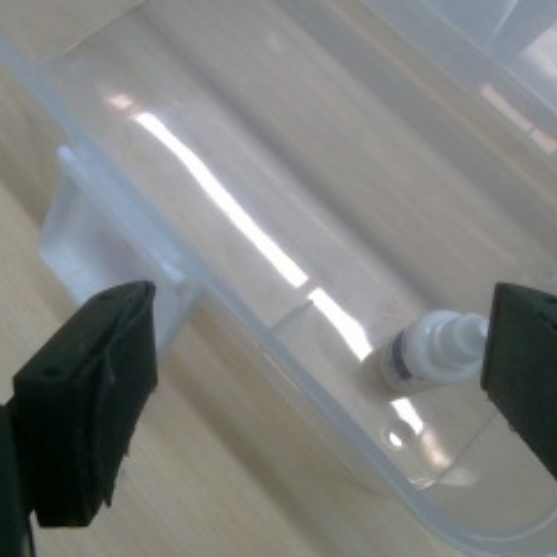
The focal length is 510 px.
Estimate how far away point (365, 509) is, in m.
0.23
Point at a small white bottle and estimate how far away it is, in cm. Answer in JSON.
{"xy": [432, 353], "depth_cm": 19.1}
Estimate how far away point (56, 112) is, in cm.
28.1
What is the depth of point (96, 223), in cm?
18.7
